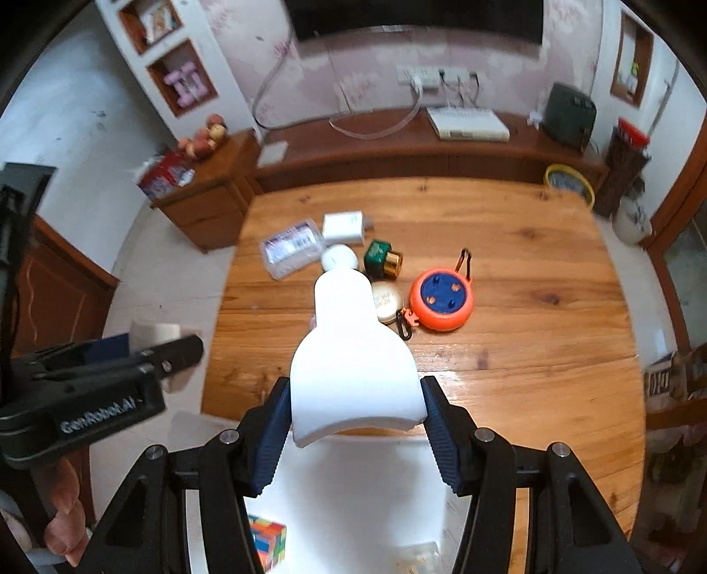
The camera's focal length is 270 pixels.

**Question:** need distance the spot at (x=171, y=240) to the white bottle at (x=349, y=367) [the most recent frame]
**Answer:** 195.6 cm

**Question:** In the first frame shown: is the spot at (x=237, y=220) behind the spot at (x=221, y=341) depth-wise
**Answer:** yes

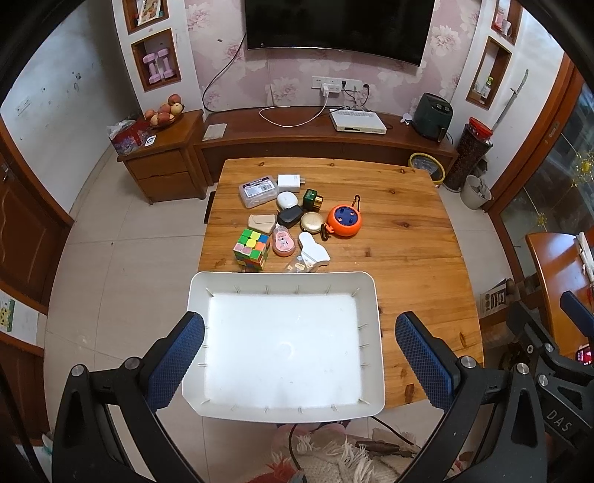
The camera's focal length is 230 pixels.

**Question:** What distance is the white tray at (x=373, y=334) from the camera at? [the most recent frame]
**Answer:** 34.5 cm

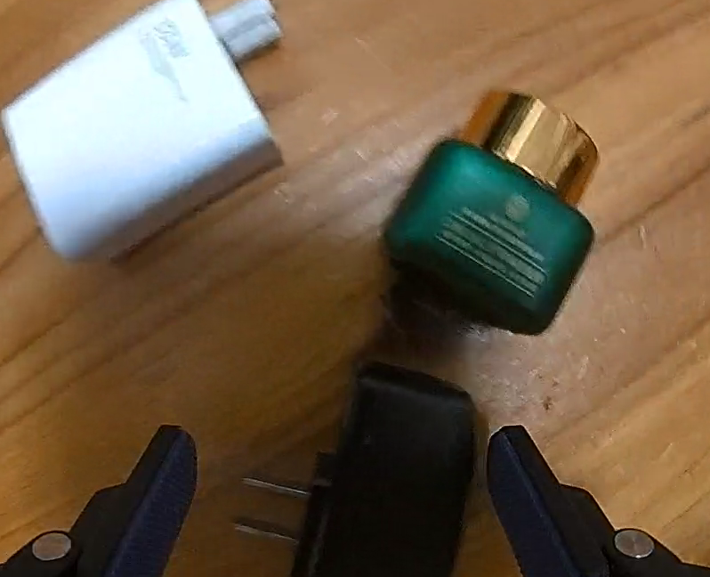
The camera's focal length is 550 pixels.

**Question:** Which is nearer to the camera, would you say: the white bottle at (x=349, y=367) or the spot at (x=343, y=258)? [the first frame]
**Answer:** the white bottle at (x=349, y=367)

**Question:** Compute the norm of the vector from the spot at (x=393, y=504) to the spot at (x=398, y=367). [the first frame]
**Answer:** 23.3 cm

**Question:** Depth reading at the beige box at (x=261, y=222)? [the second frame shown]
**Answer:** 48.8 cm

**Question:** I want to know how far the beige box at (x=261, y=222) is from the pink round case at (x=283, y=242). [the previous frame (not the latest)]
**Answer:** 6.6 cm

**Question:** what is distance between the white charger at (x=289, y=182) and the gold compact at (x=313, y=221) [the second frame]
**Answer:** 12.5 cm

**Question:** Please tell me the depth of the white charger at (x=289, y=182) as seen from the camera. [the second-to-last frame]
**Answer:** 54.6 cm

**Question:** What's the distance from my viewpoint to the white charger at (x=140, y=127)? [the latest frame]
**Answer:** 10.7 cm

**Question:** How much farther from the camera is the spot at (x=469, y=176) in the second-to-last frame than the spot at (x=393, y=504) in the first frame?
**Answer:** 112.4 cm

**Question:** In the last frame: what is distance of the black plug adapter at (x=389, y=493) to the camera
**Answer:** 10.8 cm

